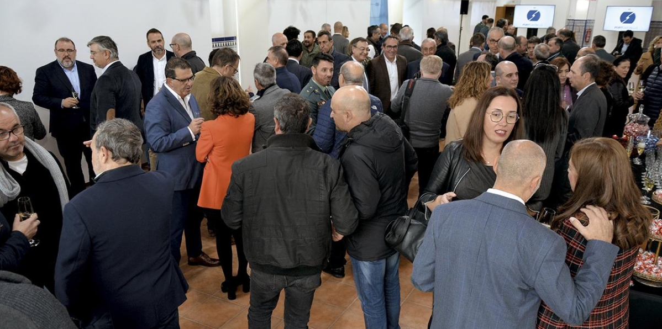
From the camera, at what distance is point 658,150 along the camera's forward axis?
3.49m

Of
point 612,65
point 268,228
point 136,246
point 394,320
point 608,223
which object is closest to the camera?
point 608,223

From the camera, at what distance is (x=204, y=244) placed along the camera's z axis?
4262mm

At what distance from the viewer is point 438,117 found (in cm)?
414

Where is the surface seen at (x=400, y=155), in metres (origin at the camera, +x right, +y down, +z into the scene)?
(0.36, -0.05, 2.50)

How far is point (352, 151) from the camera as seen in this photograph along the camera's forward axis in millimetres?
2363

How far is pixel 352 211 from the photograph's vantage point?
2.31 meters

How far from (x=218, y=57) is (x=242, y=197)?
1.90 metres

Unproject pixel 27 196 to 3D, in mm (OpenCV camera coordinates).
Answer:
(-1411, 150, 2207)

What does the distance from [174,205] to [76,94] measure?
74.2 inches

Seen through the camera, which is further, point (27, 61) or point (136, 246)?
point (27, 61)

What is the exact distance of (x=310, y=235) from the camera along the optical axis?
230 centimetres

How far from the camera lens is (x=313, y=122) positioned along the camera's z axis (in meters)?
3.77

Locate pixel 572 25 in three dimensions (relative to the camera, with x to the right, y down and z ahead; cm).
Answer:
(747, -430, 1471)

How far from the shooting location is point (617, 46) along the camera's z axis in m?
11.6

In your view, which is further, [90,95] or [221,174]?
[90,95]

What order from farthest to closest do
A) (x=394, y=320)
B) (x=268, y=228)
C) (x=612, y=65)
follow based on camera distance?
(x=612, y=65), (x=394, y=320), (x=268, y=228)

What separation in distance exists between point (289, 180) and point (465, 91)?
75.9 inches

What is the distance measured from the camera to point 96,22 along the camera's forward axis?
527cm

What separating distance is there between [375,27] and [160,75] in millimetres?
5066

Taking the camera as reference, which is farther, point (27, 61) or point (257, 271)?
point (27, 61)

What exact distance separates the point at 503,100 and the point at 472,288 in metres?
1.13

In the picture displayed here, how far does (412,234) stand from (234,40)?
6.50 metres
